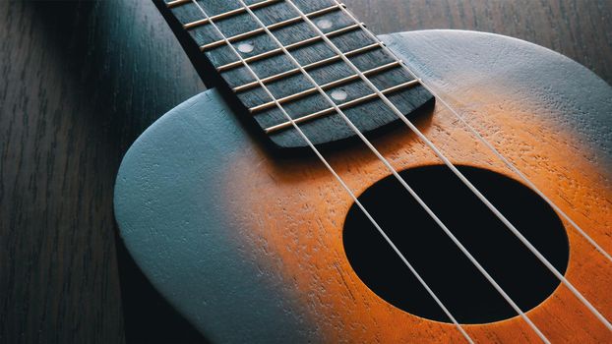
The 3D distance between the sound hole seen at (446, 254) and pixel (525, 3) comes to 4.4in.
From the viewpoint of this photo, the fret wire seen at (324, 87) is 10.6in away.
The camera is separated from the sound hole seen at (446, 254) by 10.8in.
Pixel (525, 3) is at a depth of 13.6in.
The distance separating pixel (221, 134) and the fret wire seen at (324, 87) is roughly 1.2in.
Of pixel (28, 31) and pixel (224, 7), the one farther from the camera is pixel (28, 31).
